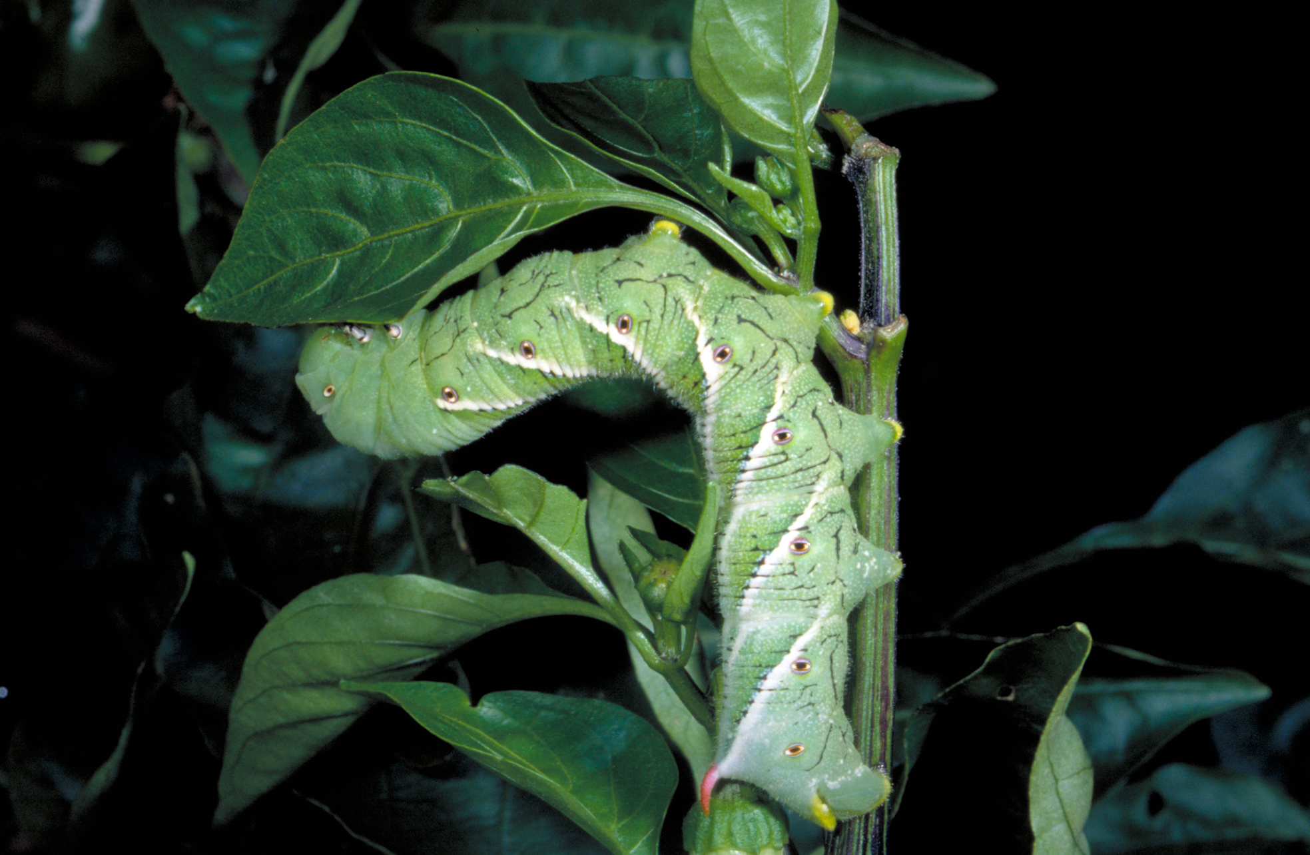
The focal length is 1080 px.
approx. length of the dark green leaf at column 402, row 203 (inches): 1.7
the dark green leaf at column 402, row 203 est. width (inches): 0.7
